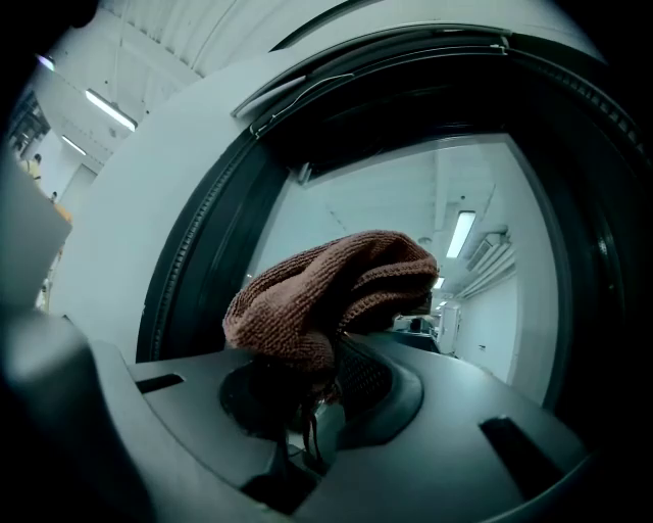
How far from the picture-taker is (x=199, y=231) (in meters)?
0.303

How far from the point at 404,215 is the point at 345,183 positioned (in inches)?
38.67

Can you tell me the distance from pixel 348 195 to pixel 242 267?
2.026 meters

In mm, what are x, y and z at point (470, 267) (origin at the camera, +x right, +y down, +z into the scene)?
(3015, 163, 2560)

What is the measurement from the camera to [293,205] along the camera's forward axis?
572mm

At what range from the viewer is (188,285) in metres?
0.284

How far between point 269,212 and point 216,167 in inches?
8.33

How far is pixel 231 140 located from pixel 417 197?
2.016 meters

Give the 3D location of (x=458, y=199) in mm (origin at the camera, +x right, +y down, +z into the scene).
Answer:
(1575, -716, 1459)

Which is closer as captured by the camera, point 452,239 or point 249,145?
point 249,145

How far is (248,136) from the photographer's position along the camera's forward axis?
0.393 metres

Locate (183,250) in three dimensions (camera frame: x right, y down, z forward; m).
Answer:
(-0.328, -0.020, 0.276)

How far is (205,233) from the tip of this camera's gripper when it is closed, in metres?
0.375

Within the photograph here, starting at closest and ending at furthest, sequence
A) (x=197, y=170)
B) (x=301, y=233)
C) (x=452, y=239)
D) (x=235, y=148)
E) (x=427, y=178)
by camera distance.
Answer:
(x=197, y=170)
(x=235, y=148)
(x=301, y=233)
(x=427, y=178)
(x=452, y=239)

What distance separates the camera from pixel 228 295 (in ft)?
1.211

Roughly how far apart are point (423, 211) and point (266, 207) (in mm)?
2151

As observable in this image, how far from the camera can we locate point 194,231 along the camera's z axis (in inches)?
11.55

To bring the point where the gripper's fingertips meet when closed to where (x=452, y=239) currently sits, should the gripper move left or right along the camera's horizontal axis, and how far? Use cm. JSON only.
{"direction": "right", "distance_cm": 169.4}

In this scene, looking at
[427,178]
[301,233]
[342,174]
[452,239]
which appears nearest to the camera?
[342,174]

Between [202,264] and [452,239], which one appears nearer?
[202,264]

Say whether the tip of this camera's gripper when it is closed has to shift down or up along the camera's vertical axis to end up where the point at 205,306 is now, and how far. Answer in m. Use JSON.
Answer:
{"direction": "down", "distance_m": 0.065}

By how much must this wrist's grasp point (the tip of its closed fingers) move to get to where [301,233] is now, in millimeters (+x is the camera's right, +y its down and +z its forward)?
(-100, -160, 519)

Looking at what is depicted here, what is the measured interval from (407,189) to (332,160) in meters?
1.616

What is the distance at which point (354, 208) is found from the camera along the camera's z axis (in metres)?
2.353

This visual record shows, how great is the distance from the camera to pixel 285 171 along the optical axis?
0.504 m

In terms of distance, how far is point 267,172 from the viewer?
1.469ft
